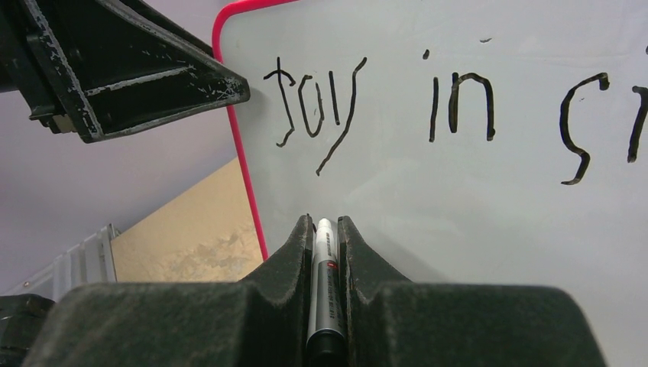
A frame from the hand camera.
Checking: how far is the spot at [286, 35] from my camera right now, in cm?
About 18.2 cm from the camera.
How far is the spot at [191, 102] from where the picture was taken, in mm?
Estimated at 181 mm.
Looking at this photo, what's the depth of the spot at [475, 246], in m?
The spot at [475, 246] sits about 0.176 m away.
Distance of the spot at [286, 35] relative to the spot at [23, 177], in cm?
Just about 51.4 cm.
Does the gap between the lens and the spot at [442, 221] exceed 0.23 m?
No.
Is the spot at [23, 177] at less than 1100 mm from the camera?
Yes.
